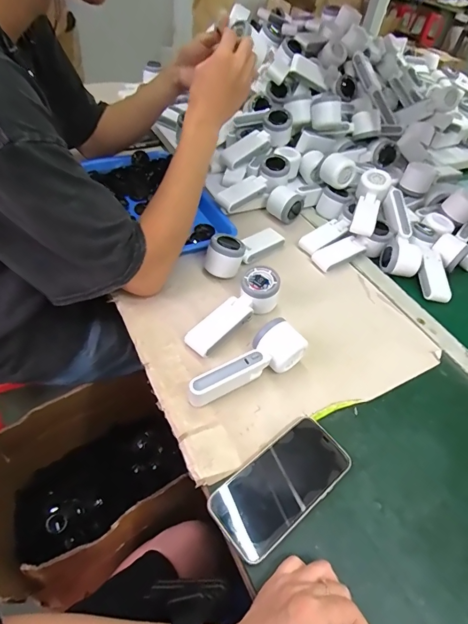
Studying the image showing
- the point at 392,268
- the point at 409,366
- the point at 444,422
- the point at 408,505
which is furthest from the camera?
the point at 392,268

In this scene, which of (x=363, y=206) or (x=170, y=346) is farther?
(x=363, y=206)

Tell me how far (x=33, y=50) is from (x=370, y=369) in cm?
68.8

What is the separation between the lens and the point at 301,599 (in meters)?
0.307

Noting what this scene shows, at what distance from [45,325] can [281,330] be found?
425mm

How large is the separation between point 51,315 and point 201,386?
0.358 m

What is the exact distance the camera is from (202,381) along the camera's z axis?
44.4 cm

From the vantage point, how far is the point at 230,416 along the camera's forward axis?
460 mm

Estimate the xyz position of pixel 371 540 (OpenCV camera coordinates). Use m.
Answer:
(0.143, 0.239, 0.392)

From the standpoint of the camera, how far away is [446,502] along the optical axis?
42.1 centimetres

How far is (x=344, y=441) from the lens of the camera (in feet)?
1.482

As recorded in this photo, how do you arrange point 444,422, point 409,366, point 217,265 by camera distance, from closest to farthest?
point 444,422 < point 409,366 < point 217,265

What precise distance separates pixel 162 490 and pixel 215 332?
334 mm

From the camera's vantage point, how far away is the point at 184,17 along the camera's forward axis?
1.113m

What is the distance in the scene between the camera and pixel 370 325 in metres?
0.597

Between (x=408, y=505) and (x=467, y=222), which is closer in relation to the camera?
(x=408, y=505)

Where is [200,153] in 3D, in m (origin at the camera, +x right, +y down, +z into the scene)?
(-0.047, -0.225, 0.533)

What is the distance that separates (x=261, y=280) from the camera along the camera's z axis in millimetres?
562

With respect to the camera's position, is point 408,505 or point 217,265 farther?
point 217,265

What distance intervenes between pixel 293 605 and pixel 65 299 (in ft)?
1.496

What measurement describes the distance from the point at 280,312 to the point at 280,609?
14.57 inches

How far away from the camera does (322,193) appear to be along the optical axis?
0.782 m

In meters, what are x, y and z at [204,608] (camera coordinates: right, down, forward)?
(-0.026, 0.257, 0.325)
